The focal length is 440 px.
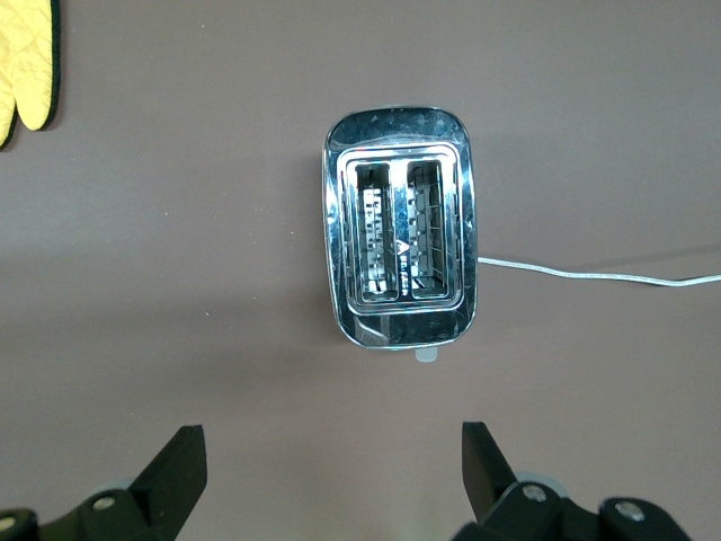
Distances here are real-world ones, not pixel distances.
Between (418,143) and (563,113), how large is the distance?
0.300 m

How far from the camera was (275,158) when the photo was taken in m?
0.613

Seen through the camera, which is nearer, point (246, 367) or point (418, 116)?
point (418, 116)

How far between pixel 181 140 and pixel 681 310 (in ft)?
2.500

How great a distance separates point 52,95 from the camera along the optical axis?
0.590 m

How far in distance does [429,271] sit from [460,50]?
31.6 cm

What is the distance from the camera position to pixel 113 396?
653 millimetres

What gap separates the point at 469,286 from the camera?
45.2cm

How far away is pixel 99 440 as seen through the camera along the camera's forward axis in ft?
2.171

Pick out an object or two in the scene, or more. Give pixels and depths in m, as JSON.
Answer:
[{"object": "toaster", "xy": [400, 242], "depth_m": 0.446}]

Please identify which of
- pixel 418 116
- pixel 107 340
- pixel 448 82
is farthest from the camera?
pixel 107 340

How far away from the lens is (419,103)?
1.979 feet

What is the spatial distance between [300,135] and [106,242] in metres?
0.320

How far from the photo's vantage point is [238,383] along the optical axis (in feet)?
2.135

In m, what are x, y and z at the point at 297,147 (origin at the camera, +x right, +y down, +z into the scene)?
(-0.091, -0.176, 0.611)

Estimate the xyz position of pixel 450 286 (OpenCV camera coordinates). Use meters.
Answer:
(0.091, 0.015, 0.456)

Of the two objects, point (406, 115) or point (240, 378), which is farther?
point (240, 378)

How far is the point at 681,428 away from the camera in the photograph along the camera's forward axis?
2.153 ft
